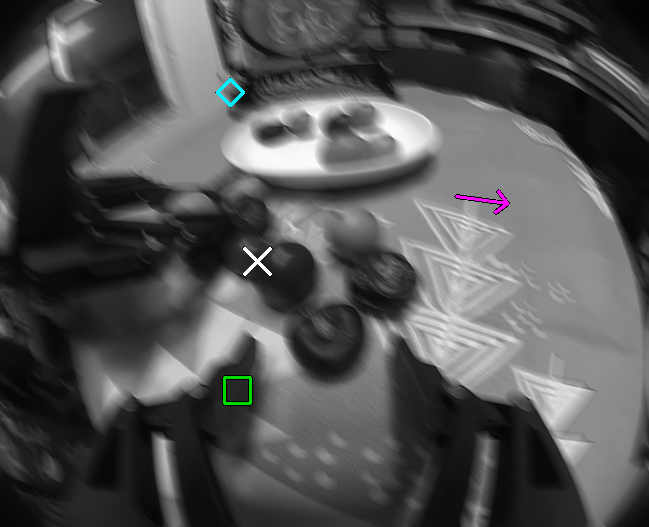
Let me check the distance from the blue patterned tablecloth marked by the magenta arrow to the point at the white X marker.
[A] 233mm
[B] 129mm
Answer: [A] 233mm
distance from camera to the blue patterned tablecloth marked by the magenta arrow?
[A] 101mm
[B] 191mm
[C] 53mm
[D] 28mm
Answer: [B] 191mm
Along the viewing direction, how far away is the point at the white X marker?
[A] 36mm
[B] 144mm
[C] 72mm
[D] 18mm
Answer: [B] 144mm
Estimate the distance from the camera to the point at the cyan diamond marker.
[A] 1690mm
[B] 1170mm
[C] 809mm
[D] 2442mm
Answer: [B] 1170mm
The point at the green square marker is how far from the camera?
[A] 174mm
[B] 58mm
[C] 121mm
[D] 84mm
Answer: [D] 84mm
